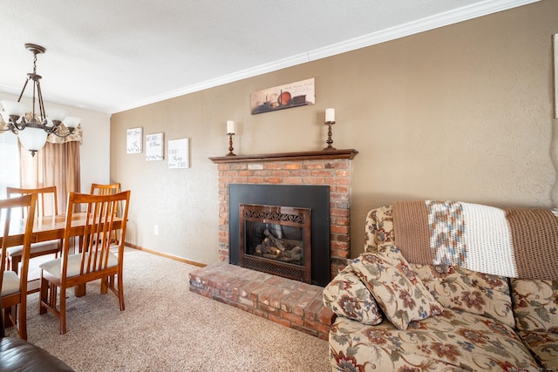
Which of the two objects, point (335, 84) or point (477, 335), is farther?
point (335, 84)

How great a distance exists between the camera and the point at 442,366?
0.88 m

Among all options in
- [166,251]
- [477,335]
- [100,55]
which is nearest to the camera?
[477,335]

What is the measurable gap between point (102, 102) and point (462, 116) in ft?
15.1

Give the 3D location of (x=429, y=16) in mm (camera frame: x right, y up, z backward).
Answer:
(1130, 1278, -1729)

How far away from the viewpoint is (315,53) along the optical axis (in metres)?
2.18

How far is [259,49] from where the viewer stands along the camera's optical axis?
7.04ft

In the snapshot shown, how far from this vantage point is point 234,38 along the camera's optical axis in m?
1.97

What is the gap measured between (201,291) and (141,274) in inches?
40.0

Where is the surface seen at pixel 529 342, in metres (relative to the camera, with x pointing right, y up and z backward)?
(1.16, -0.73, -1.07)

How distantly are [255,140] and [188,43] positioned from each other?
1.07m

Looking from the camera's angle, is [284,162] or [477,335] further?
[284,162]

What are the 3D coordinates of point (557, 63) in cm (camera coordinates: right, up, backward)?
(175, 77, -145)

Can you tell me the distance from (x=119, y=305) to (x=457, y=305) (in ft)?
8.26

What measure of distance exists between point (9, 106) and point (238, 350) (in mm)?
2480

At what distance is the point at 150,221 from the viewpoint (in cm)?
356

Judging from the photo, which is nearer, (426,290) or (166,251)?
(426,290)

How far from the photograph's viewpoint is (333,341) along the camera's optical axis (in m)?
1.07

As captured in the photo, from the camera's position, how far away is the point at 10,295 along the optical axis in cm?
144

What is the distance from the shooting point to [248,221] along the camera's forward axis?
246cm

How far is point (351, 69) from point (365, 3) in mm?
534

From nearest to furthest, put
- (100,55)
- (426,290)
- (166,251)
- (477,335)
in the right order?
(477,335)
(426,290)
(100,55)
(166,251)

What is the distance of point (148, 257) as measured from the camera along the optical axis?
3.35 metres
